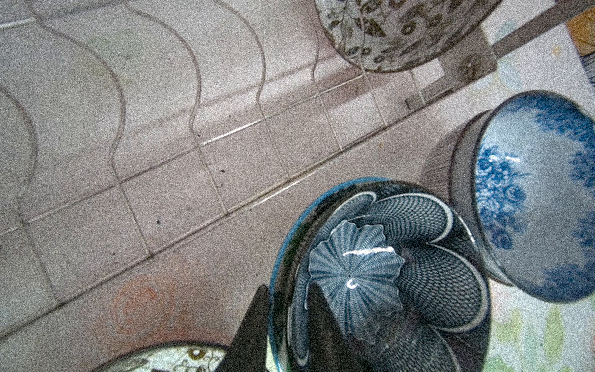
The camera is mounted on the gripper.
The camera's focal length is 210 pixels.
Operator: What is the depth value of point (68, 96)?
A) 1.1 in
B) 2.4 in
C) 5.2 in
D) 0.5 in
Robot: C
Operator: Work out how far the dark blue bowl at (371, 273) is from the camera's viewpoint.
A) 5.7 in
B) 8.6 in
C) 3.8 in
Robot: A
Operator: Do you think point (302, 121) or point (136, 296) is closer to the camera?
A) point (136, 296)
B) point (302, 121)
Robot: A
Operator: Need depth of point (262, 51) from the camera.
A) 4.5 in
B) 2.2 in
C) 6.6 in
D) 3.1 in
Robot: C
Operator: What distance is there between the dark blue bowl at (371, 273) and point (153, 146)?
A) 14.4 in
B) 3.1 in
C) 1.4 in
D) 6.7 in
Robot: D
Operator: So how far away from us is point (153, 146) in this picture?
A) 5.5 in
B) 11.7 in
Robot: A
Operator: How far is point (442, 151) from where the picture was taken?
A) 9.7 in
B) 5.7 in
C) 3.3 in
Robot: B
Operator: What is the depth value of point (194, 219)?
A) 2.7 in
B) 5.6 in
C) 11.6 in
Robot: B
